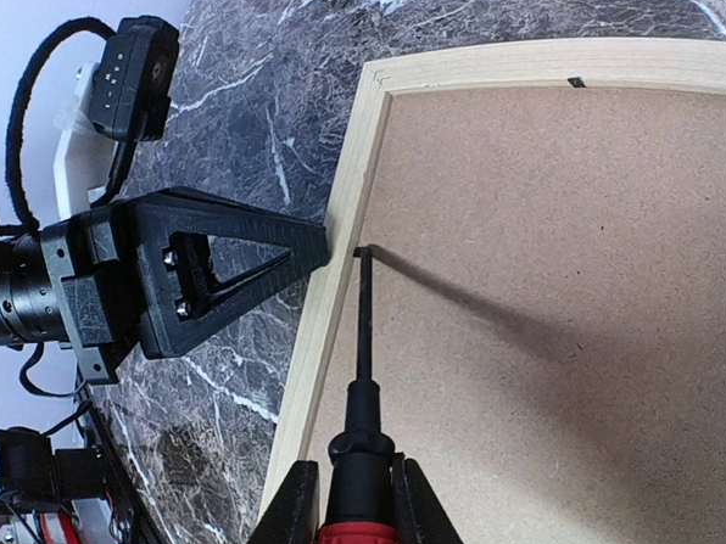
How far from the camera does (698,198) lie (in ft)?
0.313

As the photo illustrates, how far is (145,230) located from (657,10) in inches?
8.74

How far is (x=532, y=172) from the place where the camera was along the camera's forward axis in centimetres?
13.3

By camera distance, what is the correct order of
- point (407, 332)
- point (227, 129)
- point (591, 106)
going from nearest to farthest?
1. point (591, 106)
2. point (407, 332)
3. point (227, 129)

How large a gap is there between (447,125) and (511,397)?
10.5 cm

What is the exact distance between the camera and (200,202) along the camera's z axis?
0.155m

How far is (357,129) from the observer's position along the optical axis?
0.645 ft

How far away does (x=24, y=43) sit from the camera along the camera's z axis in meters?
0.352

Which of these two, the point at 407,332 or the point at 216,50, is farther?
the point at 216,50

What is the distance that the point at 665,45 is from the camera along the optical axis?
3.92 inches

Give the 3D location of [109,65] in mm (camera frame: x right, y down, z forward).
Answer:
(-100, -82, 130)

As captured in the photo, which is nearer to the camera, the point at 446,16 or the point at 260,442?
the point at 446,16

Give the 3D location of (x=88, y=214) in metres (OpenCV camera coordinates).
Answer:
(-0.098, -0.020, 0.126)

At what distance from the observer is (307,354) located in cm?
19.9

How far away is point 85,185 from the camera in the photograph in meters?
0.148

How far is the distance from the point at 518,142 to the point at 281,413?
6.67 inches

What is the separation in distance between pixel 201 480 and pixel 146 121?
24.6 centimetres

